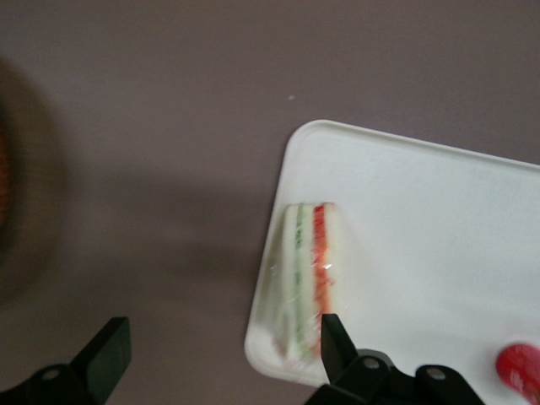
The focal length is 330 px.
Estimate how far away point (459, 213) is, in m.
0.324
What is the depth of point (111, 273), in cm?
35.0
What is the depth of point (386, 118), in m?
0.319
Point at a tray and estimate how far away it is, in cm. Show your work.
Pixel: (441, 232)
Edges: (389, 355), (434, 143)
Size in the image = √((434 − 389)² + (355 − 143)²) = 217 px
Real size ≈ 22.3 cm
Depth = focal length × real size / size in the image = 330 × 22.3 / 217 = 33.9 cm
